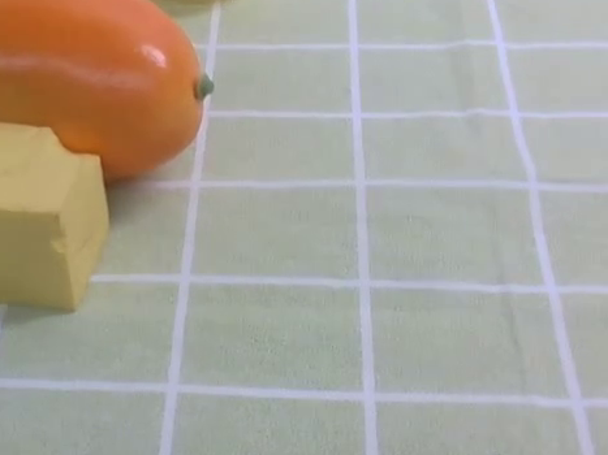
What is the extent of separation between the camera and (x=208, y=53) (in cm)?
40.1

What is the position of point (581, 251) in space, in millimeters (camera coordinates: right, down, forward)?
(73, 7, 327)

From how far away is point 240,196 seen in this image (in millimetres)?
343

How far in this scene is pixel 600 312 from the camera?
1.014 ft

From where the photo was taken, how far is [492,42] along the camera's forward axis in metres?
0.41

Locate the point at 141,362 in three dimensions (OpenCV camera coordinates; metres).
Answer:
(-0.041, 0.034, 0.293)

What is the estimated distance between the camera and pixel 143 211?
337 mm

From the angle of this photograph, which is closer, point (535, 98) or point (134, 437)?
point (134, 437)

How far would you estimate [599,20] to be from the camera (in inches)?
16.40

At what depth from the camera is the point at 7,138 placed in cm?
30.6

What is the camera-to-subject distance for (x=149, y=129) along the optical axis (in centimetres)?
31.9

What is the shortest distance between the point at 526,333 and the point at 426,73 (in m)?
0.12

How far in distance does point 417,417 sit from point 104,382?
7.6 cm

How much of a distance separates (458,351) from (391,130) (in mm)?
94

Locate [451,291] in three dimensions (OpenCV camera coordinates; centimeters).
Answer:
(3.8, 1.7, 31.4)

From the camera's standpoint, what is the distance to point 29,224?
0.29m

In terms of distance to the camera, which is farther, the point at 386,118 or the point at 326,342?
the point at 386,118

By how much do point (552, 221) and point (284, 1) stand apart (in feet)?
0.46

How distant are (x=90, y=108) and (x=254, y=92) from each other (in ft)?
0.28
